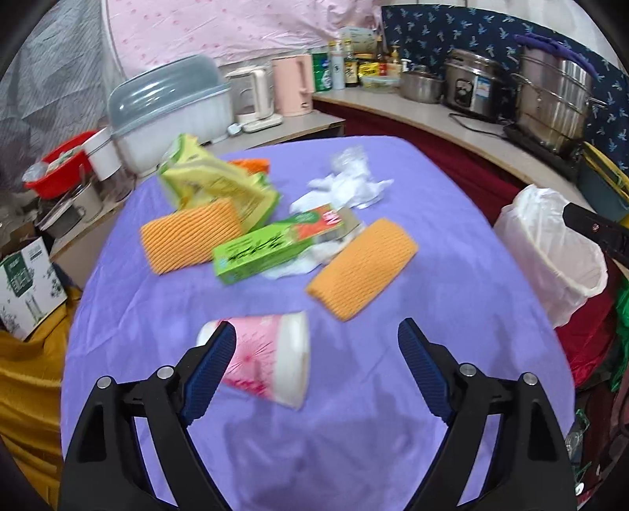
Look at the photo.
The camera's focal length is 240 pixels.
How much distance lies between the spot at pixel 322,137 and the yellow-green packet seen at 212,177, point to point? Report lengths in centimetres.
60.1

How much distance lies between the purple cloth seen at 354,452 and the spot at pixel 227,403, point to point? Report lengths in centimetres.
11.6

How much distance lies between the paper cup seen at 271,362 and the green carton seen at 275,245, point to point? Report lengths in centimetres.
12.8

How much distance lies between the spot at pixel 114,322 and the spot at pixel 345,89, point to point? Report lengths in centimetres.
114.1

How much distance lies between the spot at pixel 392,149 and the spot at pixel 201,256, point to point? Report lengths in centimetres.
44.2

Roughly how much farther back than the yellow-green packet seen at 212,177 is the spot at pixel 392,149? Report lengths in centimetres.
25.3

Relative to the purple cloth seen at 354,452, how far back does the spot at pixel 114,322 sit? Report lengths in centimetres.
8.0

How much more depth does the green carton seen at 275,245 have than the spot at pixel 227,403? Report lengths in centimetres.
7.7

